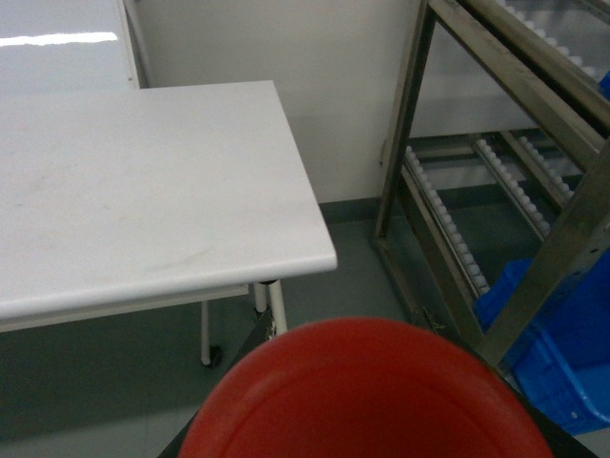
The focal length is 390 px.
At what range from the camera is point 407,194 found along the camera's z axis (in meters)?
1.195

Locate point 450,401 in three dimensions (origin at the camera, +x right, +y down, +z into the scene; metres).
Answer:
(0.026, 0.030, 0.071)

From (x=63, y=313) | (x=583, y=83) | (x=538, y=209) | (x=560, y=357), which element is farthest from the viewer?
(x=538, y=209)

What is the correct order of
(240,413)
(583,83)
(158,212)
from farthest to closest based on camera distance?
(583,83) > (158,212) > (240,413)

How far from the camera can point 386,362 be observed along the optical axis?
72mm

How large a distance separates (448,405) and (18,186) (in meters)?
0.602

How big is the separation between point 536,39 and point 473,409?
764mm

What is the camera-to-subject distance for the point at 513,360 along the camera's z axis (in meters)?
0.773

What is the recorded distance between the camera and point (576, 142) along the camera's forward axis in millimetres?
534

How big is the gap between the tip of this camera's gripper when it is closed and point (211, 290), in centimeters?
33.7

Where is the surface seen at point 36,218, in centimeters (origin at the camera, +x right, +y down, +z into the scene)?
(-33.1, -2.7, 46.1)

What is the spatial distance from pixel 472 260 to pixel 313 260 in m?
0.734

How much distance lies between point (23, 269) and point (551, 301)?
75.6cm

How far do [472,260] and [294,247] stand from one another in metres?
0.737

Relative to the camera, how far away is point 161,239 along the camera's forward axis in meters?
0.441

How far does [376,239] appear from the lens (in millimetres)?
1389

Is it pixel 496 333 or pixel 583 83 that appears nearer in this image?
pixel 583 83

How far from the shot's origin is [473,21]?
29.06 inches

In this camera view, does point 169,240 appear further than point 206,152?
No

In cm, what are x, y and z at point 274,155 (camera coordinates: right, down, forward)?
(-5.7, -12.6, 57.2)

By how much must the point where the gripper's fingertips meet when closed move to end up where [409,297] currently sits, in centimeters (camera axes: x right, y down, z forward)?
(29.8, 15.9, 111.7)

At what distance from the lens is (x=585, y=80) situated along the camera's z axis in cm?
56.6

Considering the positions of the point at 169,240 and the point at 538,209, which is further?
the point at 538,209

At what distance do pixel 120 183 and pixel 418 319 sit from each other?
1.673ft

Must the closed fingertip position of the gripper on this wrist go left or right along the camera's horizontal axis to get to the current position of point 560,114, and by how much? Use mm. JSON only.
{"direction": "right", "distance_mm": 352}

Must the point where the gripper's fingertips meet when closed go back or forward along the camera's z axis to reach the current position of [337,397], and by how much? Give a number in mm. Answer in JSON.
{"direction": "back", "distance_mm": 33}

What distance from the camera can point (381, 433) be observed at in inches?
2.52
